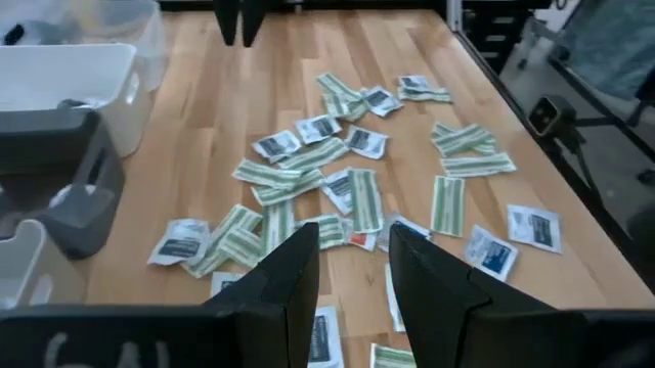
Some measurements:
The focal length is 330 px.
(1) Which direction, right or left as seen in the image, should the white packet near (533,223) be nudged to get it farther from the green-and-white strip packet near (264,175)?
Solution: right
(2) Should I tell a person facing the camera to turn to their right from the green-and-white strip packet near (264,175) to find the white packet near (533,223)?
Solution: no
